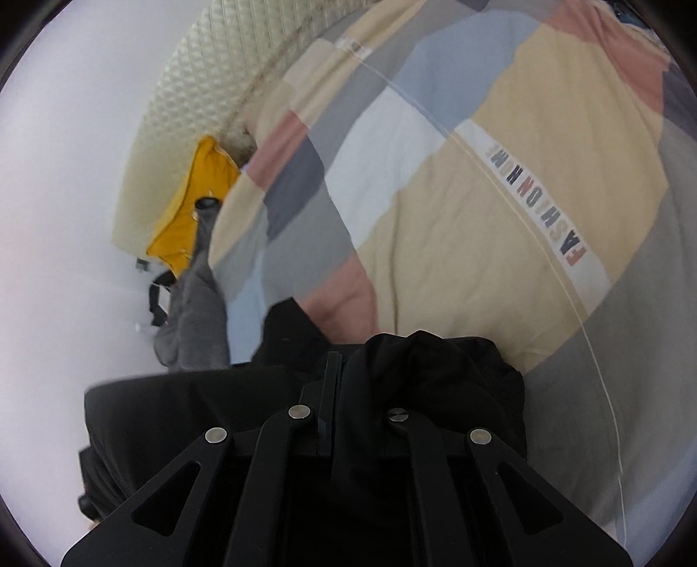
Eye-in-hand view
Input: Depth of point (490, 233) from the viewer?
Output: 20.3 cm
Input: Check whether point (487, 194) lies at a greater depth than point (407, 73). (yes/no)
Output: no
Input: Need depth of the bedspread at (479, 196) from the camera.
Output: 21.8 cm
